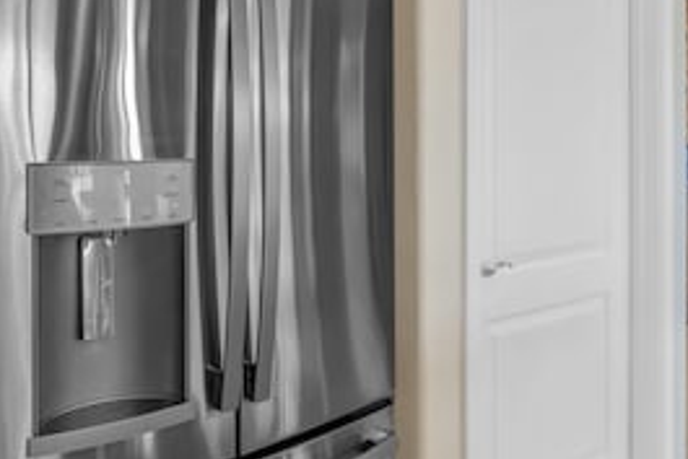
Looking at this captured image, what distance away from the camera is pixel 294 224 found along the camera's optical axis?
155 centimetres

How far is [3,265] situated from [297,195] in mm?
554

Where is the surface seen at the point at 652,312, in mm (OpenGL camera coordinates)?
(914, -235, -2747)

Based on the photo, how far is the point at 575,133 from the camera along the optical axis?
249 cm

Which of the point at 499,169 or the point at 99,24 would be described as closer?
the point at 99,24

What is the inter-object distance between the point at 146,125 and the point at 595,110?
164 cm

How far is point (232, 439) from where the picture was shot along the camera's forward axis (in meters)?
1.49

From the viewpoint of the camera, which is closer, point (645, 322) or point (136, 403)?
point (136, 403)

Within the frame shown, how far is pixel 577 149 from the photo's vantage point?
8.22ft

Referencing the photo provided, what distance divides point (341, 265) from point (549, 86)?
1021 millimetres

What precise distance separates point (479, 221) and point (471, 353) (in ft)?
1.02

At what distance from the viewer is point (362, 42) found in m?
1.66

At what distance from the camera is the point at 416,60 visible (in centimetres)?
184

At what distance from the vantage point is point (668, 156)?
269 centimetres

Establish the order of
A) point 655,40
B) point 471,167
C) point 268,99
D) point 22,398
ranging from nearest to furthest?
1. point 22,398
2. point 268,99
3. point 471,167
4. point 655,40

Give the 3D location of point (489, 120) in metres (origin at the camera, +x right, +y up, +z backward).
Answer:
(0.36, 0.28, -2.19)

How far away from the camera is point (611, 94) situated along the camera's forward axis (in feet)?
8.61

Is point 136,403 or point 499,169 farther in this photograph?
point 499,169

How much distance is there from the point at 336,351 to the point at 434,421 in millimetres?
414

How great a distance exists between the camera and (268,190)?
150 centimetres

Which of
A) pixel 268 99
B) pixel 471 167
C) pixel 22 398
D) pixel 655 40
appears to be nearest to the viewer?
pixel 22 398

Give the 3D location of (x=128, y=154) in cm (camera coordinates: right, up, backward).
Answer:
(-34, 12, -130)

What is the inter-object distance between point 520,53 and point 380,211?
0.78 meters
